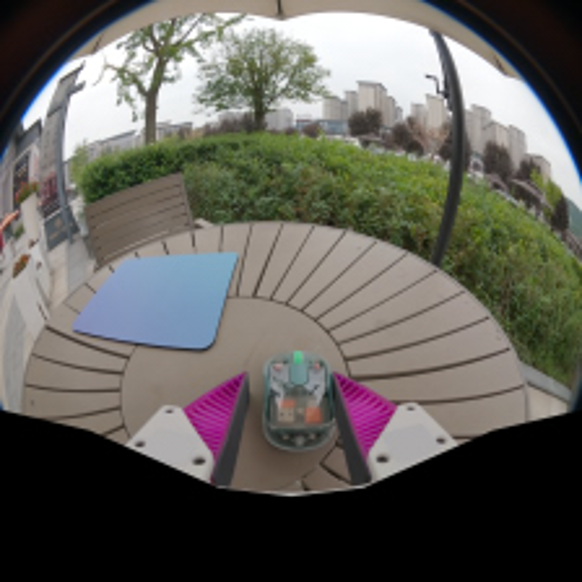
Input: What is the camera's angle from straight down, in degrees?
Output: 52
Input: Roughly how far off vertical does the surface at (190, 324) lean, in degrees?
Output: 89
